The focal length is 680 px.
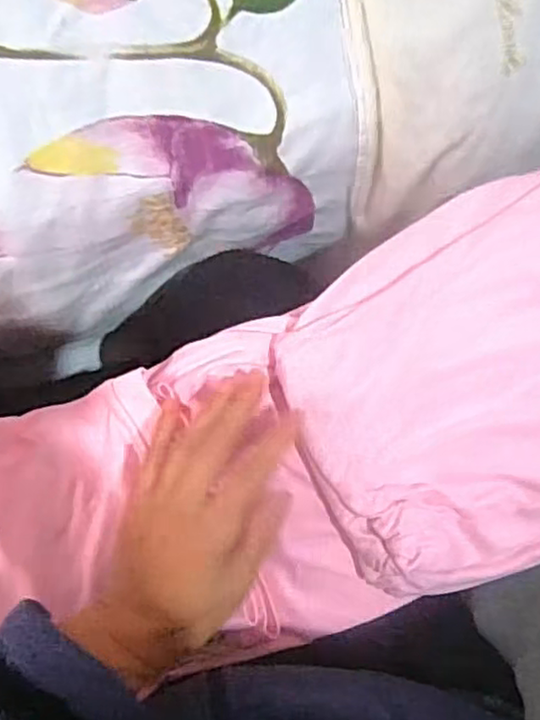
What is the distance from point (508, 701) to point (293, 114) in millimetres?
407

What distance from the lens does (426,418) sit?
0.389 meters

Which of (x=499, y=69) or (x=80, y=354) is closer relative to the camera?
(x=499, y=69)

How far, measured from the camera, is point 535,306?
38.0 centimetres

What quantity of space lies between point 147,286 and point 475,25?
10.42 inches

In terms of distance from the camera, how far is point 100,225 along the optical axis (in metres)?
0.417

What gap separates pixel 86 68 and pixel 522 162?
0.886 feet

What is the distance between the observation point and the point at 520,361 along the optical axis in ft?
1.254

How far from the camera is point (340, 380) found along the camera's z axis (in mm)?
389

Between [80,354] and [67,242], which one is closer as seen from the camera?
[67,242]

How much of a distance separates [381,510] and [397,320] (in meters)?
0.109

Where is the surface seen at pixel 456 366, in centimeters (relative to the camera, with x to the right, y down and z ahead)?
(10.7, 0.6, 38.8)

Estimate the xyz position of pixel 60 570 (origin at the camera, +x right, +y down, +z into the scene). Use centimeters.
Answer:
(-12.7, 13.0, 40.9)

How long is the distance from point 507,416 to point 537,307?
6.3 cm

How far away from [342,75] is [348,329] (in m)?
0.143

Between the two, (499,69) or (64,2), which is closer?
(64,2)

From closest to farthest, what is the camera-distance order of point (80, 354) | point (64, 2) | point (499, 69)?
point (64, 2)
point (499, 69)
point (80, 354)

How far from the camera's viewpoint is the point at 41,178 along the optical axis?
1.290ft

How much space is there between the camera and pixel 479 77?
0.411 meters

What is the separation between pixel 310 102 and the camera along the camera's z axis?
412mm

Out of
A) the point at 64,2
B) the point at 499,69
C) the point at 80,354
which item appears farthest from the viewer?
the point at 80,354

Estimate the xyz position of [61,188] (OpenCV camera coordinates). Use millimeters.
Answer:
(-113, -90, 399)

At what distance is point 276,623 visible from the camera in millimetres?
404
